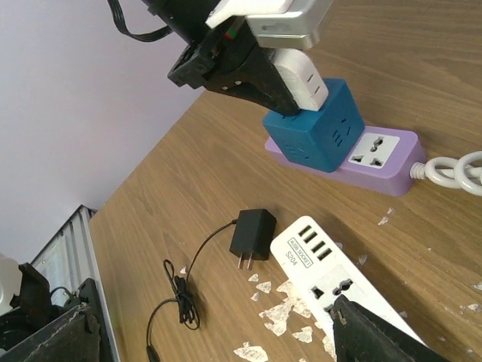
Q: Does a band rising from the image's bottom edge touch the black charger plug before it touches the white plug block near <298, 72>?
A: Yes
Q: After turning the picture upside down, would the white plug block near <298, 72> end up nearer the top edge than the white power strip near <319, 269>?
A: No
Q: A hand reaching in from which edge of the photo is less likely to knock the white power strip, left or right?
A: Left
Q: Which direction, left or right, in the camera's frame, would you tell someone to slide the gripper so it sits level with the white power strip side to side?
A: Right
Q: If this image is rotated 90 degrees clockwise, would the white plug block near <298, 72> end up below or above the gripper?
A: Below
